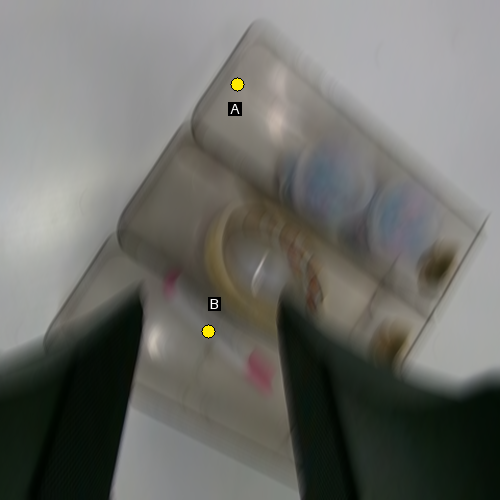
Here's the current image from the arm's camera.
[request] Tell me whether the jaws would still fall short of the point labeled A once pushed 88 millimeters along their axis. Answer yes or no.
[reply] yes
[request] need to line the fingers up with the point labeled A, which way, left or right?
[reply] right
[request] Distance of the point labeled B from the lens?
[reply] approximately 321 millimeters
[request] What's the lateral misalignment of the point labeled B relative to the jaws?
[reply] left: 9 millimeters
